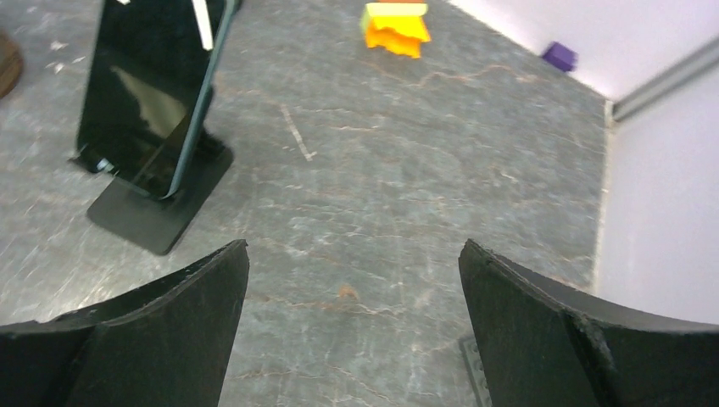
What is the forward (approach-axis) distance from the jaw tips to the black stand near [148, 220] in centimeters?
9.9 centimetres.
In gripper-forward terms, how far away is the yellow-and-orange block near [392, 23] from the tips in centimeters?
35.3 centimetres.
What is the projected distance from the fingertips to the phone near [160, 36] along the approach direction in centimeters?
12.9 centimetres.
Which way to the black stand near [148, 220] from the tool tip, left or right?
Left.
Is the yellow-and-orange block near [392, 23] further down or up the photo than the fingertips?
Up.
